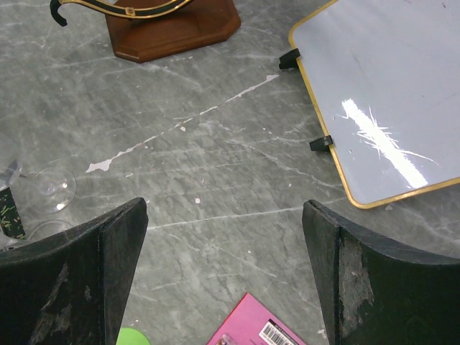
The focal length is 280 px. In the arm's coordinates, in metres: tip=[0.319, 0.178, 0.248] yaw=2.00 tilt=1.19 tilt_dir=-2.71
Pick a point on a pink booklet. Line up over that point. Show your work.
Pink booklet: at (249, 325)
Going straight down, the gripper lands at: (231, 238)
Error right in the picture ≈ 0.023 m
Error up in the picture ≈ -0.104 m
Picture right, in the arm's axes = (cos(yaw), sin(yaw)) = (cos(2.00), sin(2.00)) = (-0.416, 0.909)
Picture up, in the arm's axes = (-sin(yaw), cos(yaw)) = (-0.909, -0.416)
Move = error right × picture right + error up × picture up = 0.023 × (-0.416, 0.909) + (-0.104) × (-0.909, -0.416) = (0.085, 0.064) m
Target = tip + move = (0.319, 0.178) + (0.085, 0.064) = (0.404, 0.242) m
Distance to move = √(0.085² + 0.064²) = 0.106 m
Lined up before moving (within 0.02 m)? 0.106 ≥ 0.02, so no
